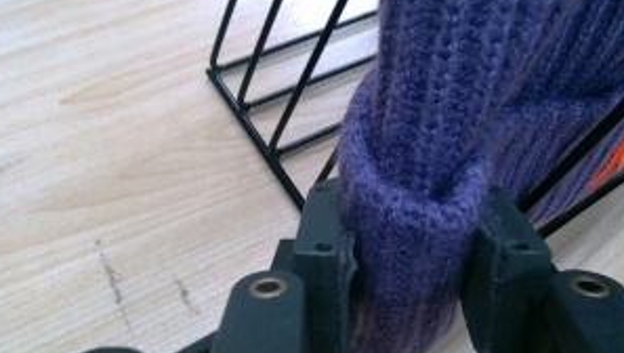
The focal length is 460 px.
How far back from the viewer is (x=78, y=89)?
22.8cm

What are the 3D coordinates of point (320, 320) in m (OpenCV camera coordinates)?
(0.002, 0.024, 0.074)

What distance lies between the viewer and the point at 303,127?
21.6 centimetres

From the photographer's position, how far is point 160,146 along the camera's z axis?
8.24 inches

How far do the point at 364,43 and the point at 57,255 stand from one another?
0.176m

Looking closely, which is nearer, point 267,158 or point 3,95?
point 267,158

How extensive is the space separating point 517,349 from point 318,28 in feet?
0.713

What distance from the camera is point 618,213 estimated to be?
191 millimetres

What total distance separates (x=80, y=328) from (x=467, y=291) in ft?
0.459

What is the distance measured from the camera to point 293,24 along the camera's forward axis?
25.8 cm

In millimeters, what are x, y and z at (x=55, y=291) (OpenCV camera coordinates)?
(-92, 42, 171)

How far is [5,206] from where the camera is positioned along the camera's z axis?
0.191m

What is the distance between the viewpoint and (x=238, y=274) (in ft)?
0.575

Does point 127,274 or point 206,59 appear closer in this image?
point 127,274

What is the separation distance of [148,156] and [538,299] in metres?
0.176

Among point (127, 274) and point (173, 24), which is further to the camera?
point (173, 24)

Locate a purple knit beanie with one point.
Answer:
(496, 72)

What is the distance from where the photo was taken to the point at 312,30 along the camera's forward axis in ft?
0.837
